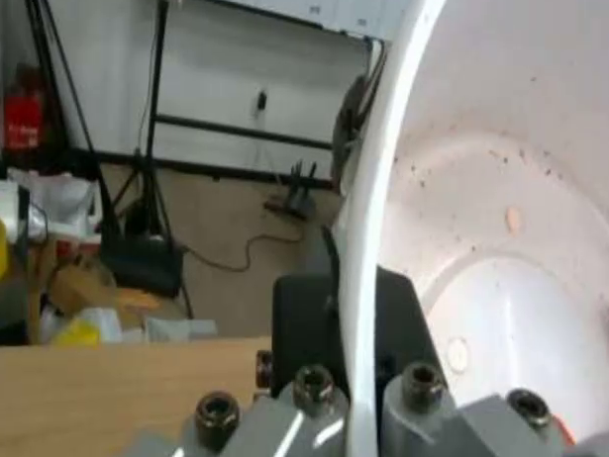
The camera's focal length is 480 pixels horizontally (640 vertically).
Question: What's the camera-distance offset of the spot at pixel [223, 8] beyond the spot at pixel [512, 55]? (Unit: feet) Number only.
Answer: 8.3

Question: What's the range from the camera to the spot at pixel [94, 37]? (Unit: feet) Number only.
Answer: 8.2

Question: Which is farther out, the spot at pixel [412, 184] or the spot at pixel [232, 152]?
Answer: spot at pixel [232, 152]

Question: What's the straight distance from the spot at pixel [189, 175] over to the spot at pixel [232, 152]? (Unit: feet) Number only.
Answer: 0.9

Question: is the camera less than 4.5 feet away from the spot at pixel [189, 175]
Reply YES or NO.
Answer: NO

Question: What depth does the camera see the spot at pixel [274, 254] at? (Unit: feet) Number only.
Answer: 8.8

